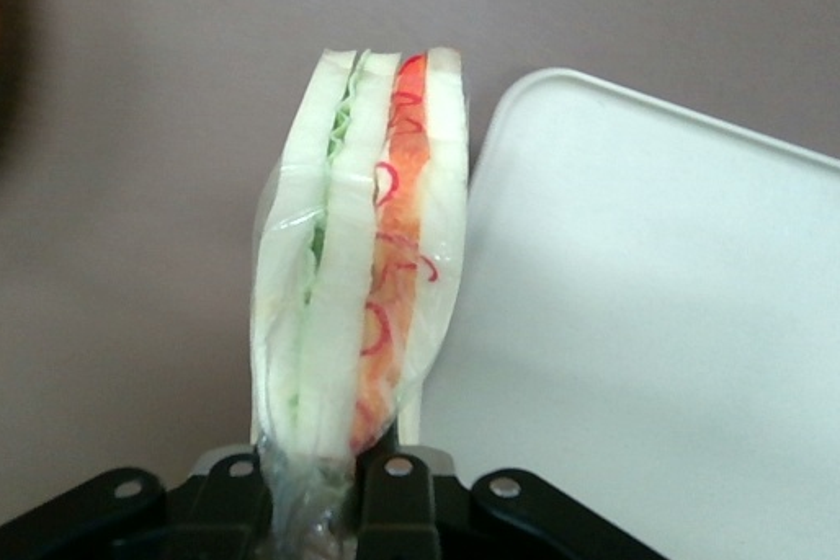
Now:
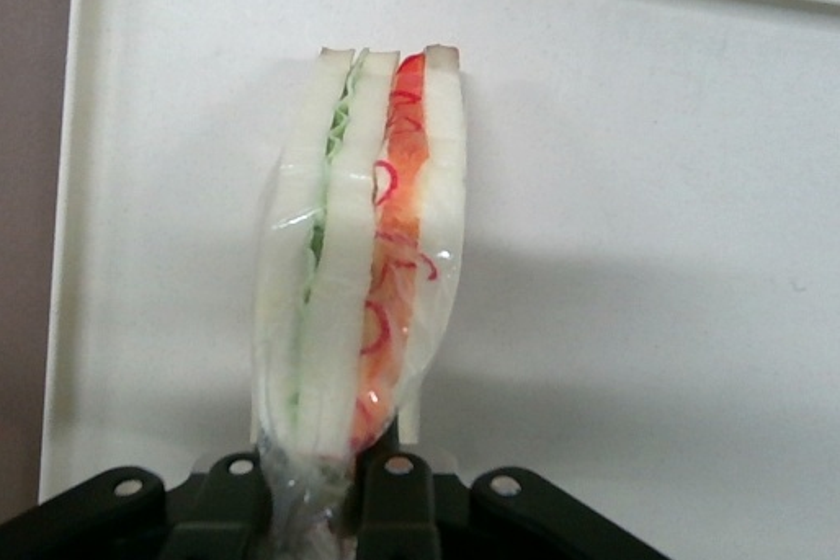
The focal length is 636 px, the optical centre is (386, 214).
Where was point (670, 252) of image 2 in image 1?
[831, 352]
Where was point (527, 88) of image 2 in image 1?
[762, 228]
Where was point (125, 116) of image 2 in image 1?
[499, 192]
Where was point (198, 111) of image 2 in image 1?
[546, 198]
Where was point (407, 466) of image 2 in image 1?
on the gripper
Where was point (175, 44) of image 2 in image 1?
[544, 154]
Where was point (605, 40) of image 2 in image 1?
[824, 207]
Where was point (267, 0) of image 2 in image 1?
[609, 139]
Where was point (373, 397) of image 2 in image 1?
moved
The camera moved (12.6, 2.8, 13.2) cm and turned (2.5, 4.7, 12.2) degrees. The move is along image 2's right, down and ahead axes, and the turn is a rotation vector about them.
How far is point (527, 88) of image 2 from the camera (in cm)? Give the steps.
Same point in image 1: (762, 228)
Lens distortion: small
Without the rotation = (762, 228) rotated by (-2.5, -4.7, -12.2) degrees = (692, 183)
Shift in x = 692 − 527 = 165 px
Pixels from centre = 692 − 386 = 306 px
Depth = (focal length × move right − pixels from centre × move ahead) ÷ shift = (636 × 12.6 − 306 × 13.2) ÷ 165 = (8013.6 − 4039.2) ÷ 165 = 3974.4 ÷ 165 = 24.1 cm
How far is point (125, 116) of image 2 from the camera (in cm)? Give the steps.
Same point in image 1: (499, 192)
Lens distortion: small
Without the rotation = (499, 192) rotated by (-2.5, -4.7, -12.2) degrees = (442, 202)
Shift in x = 442 − 125 = 317 px
Pixels from centre = 442 − 386 = 56 px
Depth = (focal length × move right − pixels from centre × move ahead) ÷ shift = (636 × 12.6 − 56 × 13.2) ÷ 317 = (8013.6 − 739.2) ÷ 317 = 7274.4 ÷ 317 = 22.9 cm
